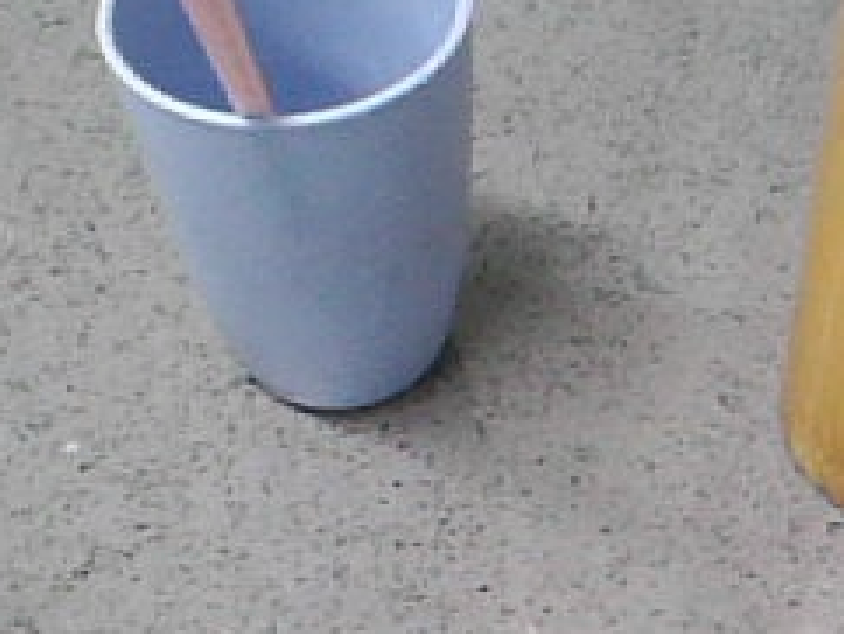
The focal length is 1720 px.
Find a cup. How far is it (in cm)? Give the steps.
Position in the image: (313, 211)
Edge pixels: (141, 152), (467, 152)
Apparent size = 467 - 141 = 326 px
Actual size ≈ 6.9 cm
Distance from the camera = focal length * actual size / apparent size = 1720 * 6.9 / 326 = 36.4 cm
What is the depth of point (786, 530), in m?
0.41
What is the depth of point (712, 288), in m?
0.46
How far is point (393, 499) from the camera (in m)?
0.41
